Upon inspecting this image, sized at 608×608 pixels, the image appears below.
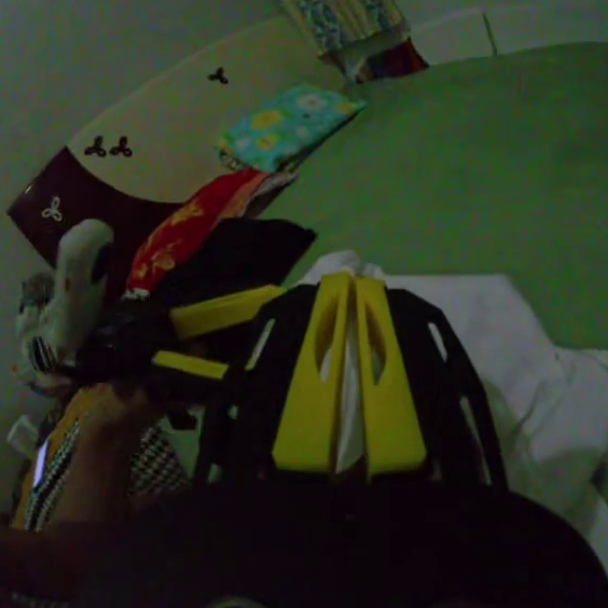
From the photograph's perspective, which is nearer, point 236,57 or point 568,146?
point 568,146

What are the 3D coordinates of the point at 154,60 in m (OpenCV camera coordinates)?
(-0.827, -1.203, 1.174)

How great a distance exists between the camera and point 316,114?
4.058 ft

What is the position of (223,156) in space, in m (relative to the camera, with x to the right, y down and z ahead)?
(-0.401, -0.684, 1.333)

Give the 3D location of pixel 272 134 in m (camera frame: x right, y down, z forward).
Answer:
(-0.160, -0.731, 1.209)

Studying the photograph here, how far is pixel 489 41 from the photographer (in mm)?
987

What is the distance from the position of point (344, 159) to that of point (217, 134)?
821mm

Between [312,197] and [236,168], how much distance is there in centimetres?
62.1

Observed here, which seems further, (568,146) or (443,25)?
(443,25)

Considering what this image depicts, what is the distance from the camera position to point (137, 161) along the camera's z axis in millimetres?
1234

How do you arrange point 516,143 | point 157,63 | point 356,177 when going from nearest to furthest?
1. point 516,143
2. point 356,177
3. point 157,63

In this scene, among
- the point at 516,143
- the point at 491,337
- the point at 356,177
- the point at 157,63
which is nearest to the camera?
the point at 491,337

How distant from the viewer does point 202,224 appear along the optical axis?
3.416 ft

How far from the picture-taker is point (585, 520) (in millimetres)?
145

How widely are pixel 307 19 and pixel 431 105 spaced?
1264 mm

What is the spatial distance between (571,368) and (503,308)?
0.111 meters

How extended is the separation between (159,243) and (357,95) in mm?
1354

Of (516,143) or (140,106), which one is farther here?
(140,106)

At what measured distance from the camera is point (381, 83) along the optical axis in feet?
4.903

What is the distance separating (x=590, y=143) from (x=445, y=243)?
388 mm

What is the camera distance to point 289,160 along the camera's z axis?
46.19 inches

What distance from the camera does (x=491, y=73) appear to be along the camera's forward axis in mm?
828

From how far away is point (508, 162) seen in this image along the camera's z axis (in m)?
0.472
